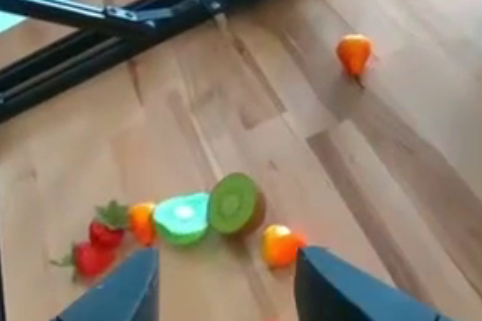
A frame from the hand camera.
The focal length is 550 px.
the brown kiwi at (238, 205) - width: 4.6 cm
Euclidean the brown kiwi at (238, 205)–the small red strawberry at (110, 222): 11.8 cm
